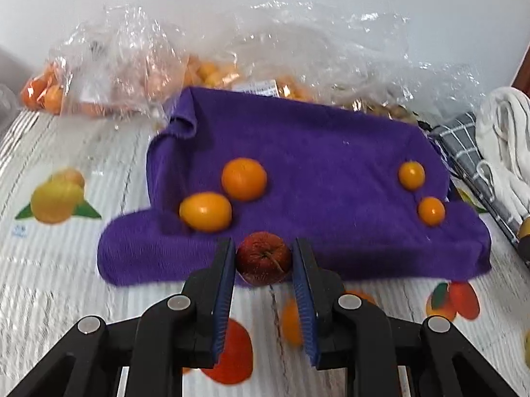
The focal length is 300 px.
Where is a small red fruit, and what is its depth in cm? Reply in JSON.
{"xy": [264, 257], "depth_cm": 11.7}
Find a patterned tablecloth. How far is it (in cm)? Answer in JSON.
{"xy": [25, 270], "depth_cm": 17.1}
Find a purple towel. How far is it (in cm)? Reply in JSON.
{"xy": [315, 144], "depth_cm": 35.5}
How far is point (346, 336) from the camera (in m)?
0.065
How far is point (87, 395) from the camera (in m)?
0.039
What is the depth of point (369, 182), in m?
0.326
